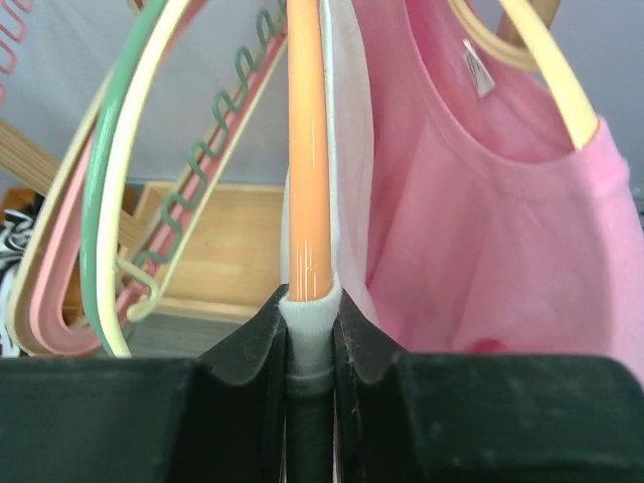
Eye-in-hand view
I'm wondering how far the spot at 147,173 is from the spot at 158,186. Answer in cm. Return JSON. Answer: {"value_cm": 10}
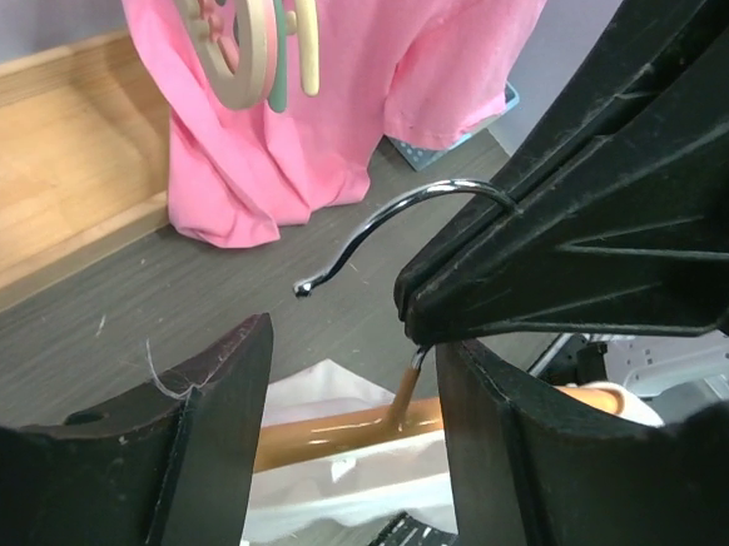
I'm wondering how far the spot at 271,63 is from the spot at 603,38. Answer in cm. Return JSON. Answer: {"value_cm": 15}
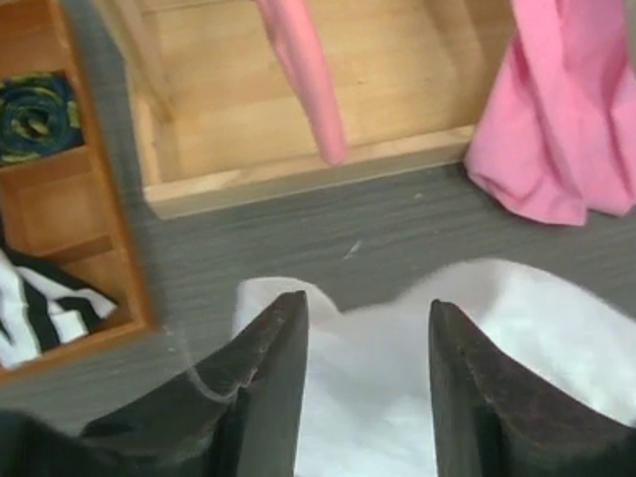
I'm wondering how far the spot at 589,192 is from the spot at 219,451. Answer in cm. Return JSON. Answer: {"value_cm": 61}
